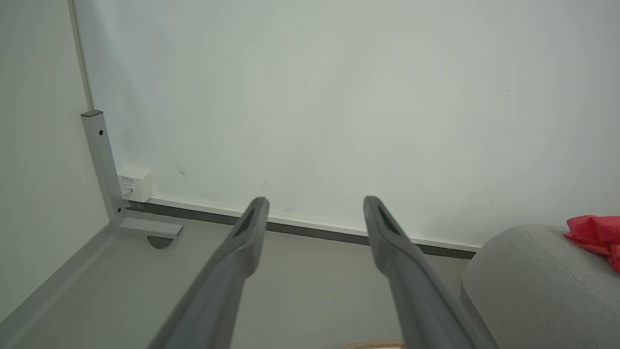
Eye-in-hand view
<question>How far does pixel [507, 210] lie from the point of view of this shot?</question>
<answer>79.0 centimetres, roughly.</answer>
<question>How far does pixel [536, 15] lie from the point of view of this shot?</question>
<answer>52.0 centimetres, roughly.</answer>
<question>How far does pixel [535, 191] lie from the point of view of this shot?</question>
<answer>75.4 centimetres, roughly.</answer>
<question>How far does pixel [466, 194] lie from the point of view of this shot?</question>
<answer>76.2 centimetres, roughly.</answer>
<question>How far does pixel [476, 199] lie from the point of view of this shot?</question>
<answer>77.1 centimetres, roughly.</answer>
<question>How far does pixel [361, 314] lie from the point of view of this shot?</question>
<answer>62.7 centimetres, roughly.</answer>
